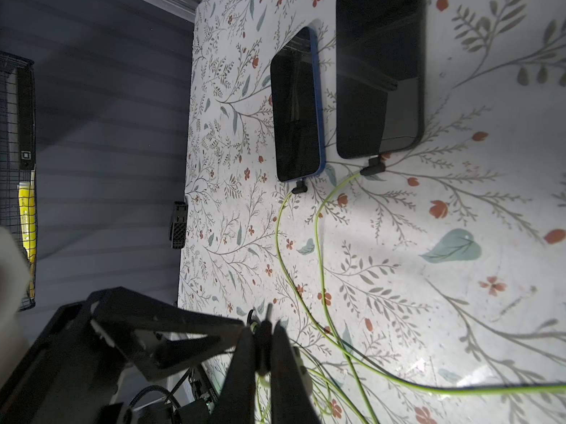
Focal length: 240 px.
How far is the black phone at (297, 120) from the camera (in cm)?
25.0
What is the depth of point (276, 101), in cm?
29.3
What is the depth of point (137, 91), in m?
0.563
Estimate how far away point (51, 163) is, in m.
0.495
